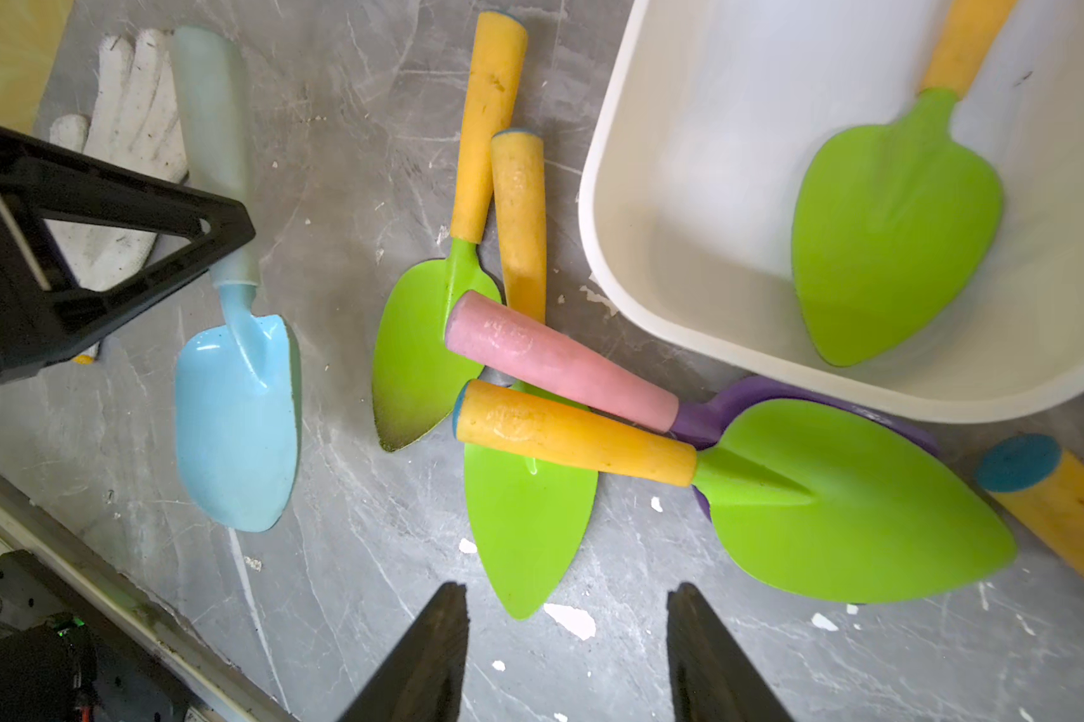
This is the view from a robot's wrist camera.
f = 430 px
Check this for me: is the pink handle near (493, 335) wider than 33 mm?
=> no
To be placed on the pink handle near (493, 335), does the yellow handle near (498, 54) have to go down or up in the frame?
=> down
